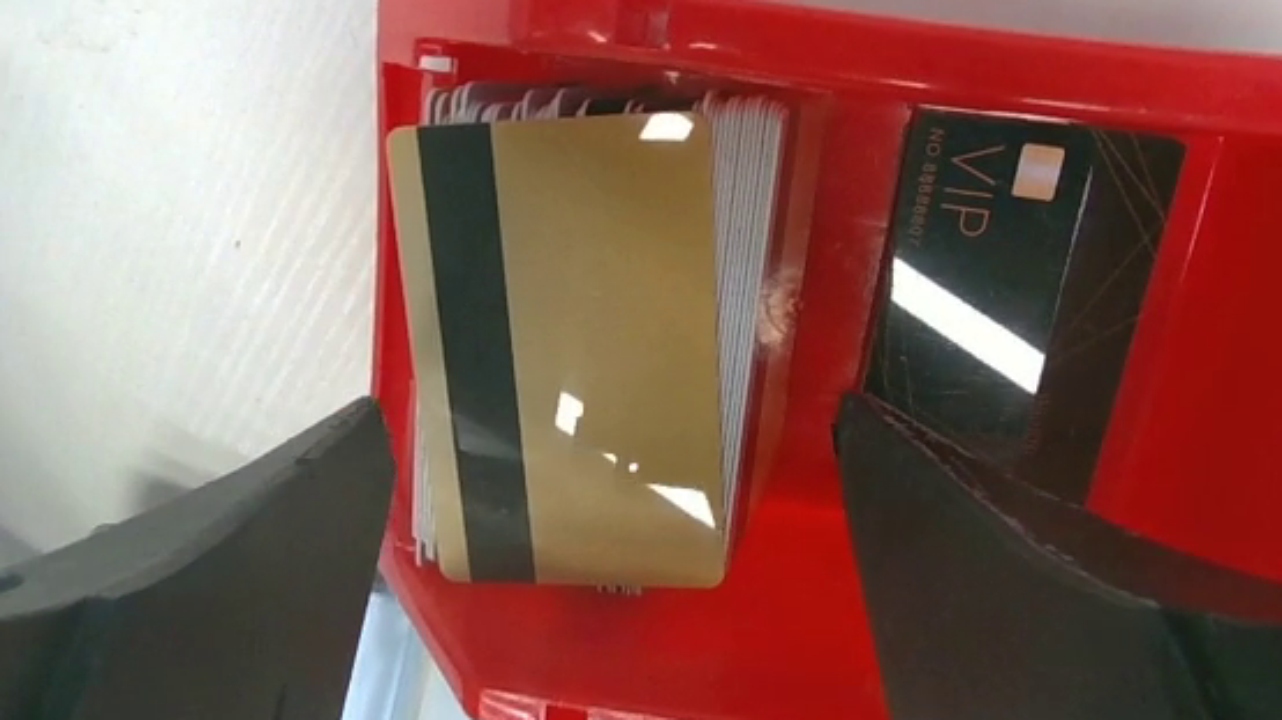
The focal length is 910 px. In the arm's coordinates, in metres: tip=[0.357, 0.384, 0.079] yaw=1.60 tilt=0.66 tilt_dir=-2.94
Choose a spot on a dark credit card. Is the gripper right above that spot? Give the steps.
Dark credit card: at (1028, 221)
Going straight down, the gripper lands at: (621, 397)
Offset right in the picture ≈ 0.081 m
Offset up in the picture ≈ 0.025 m
Picture right, in the arm's axes = (cos(yaw), sin(yaw)) = (cos(1.60), sin(1.60)) = (-0.029, 1.000)
Picture up, in the arm's axes = (-sin(yaw), cos(yaw)) = (-1.000, -0.029)
Move = offset right * picture right + offset up * picture up = 0.081 * (-0.029, 1.000) + 0.025 * (-1.000, -0.029) = (-0.027, 0.080) m
Target = tip + move = (0.357, 0.384) + (-0.027, 0.080) = (0.330, 0.464) m
Length of the move = sqrt((-0.027)^2 + 0.080^2) = 0.084 m
Lined up (within 0.02 m)? 0.084 >= 0.02, so no
